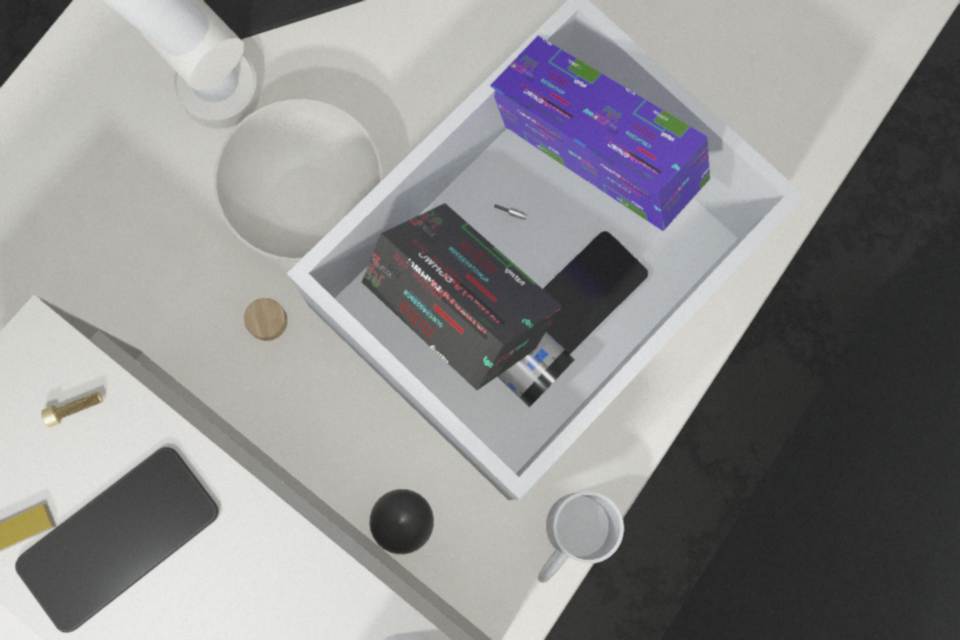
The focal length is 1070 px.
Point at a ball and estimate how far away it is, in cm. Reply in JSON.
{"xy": [401, 521], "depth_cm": 106.2}
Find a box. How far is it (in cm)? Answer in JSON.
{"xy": [603, 132], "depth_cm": 98.2}
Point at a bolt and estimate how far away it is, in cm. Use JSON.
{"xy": [69, 409], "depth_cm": 82.6}
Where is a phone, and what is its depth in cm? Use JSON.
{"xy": [593, 288], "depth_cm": 116.7}
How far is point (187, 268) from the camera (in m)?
1.17
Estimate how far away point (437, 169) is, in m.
1.09
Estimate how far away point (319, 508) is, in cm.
112.1
